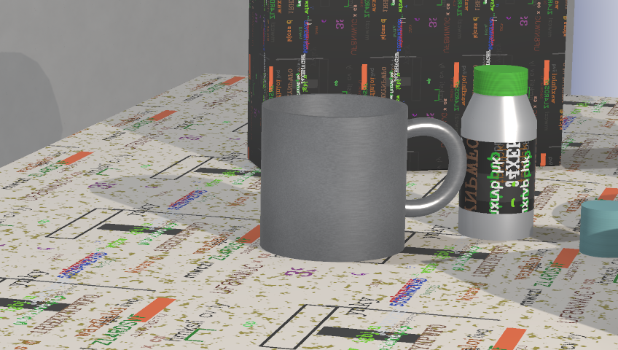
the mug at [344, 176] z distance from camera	3.8 ft
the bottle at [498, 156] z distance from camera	4.0 ft
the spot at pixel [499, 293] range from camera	3.6 ft
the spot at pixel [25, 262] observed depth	3.8 ft
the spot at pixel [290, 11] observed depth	4.5 ft
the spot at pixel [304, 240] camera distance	3.8 ft
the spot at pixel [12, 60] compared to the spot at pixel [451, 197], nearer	The spot at pixel [451, 197]
